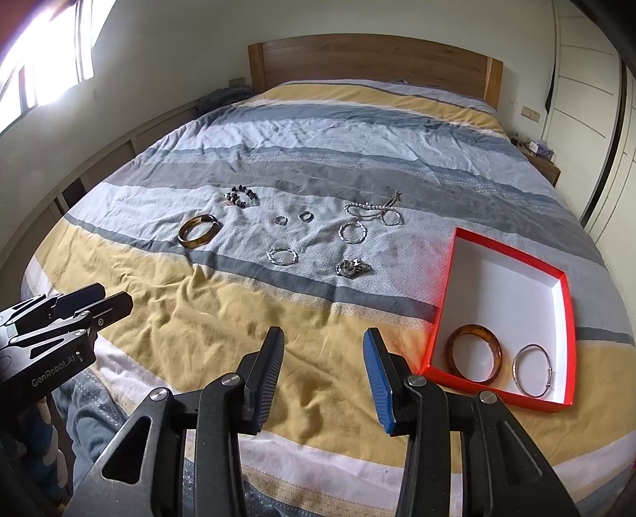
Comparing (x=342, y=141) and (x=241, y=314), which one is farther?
(x=342, y=141)

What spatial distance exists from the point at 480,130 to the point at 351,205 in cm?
107.6

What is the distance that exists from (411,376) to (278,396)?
0.562 feet

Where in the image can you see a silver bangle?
(533, 370)

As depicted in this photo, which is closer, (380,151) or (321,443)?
(321,443)

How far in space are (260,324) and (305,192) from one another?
0.886 ft

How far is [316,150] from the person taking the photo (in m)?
0.592

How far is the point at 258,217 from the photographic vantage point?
0.393 m

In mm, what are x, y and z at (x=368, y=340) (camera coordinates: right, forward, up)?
(21, 110, -32)

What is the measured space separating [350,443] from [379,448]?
2.7cm

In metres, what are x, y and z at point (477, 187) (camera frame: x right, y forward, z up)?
(0.351, 0.459, 0.191)

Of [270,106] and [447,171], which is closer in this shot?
[447,171]

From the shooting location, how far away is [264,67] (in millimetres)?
1371

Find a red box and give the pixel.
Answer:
(439, 318)

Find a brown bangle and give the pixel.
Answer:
[475, 352]

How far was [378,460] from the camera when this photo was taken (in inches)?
6.38

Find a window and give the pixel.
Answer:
(48, 72)

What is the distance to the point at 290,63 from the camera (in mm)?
1314

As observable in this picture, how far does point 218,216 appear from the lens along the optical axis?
0.396m

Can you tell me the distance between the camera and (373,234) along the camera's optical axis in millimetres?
354

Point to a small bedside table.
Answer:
(543, 163)

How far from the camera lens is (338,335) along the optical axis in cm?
25.3
